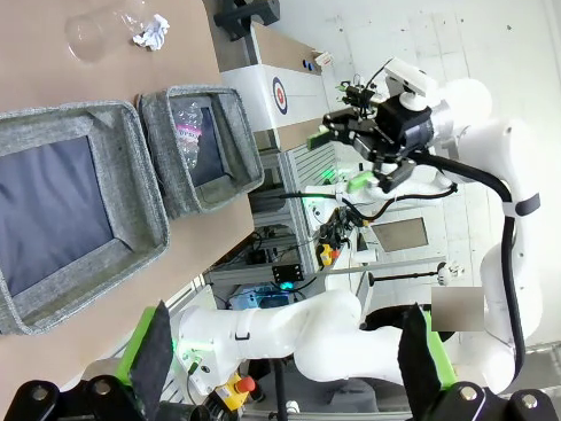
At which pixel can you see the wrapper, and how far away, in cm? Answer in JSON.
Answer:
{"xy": [155, 32], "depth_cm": 68.8}

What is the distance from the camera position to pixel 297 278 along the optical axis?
2019 mm

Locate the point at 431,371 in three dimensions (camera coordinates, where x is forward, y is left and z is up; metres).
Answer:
(0.110, -0.044, -0.046)

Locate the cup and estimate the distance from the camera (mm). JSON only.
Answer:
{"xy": [102, 29], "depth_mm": 592}

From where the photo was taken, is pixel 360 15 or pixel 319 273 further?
pixel 360 15

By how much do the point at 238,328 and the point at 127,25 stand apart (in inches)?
25.16

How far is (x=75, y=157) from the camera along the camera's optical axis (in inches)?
20.38

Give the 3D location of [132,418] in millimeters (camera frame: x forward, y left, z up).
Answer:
(84, 34, -48)

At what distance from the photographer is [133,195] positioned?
57.8 centimetres

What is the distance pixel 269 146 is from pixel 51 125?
119.3cm

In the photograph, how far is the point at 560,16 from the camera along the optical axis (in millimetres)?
2034

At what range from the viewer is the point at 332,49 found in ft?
8.47

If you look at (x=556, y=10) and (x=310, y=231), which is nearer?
(x=310, y=231)

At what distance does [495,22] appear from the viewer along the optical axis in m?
2.23

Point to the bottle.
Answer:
(191,133)

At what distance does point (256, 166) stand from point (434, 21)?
2076 millimetres

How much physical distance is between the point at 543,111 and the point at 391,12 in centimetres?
118.1

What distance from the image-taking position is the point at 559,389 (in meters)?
2.46

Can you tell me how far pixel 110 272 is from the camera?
1.720 ft
